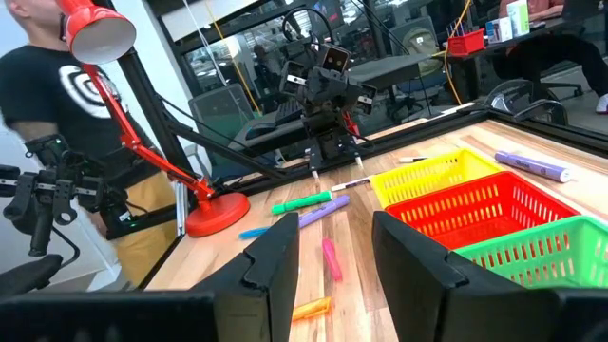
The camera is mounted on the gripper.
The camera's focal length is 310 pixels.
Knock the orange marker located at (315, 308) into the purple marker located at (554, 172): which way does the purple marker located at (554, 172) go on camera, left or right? Right
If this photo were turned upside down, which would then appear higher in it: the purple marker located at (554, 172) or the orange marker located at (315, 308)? The orange marker
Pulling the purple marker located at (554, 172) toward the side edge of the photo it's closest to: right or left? Right
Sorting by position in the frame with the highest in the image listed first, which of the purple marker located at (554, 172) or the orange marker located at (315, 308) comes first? The purple marker
